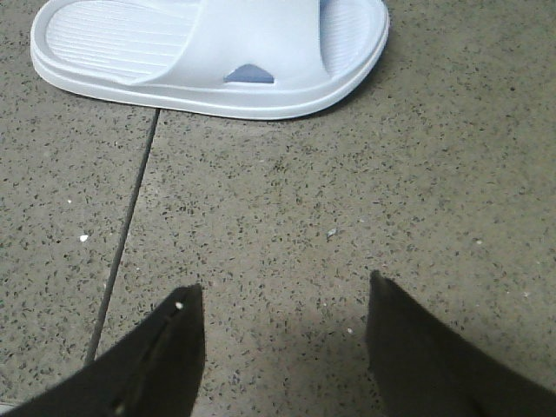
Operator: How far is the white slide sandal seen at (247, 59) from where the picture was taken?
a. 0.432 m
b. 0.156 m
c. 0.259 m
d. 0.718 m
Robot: c
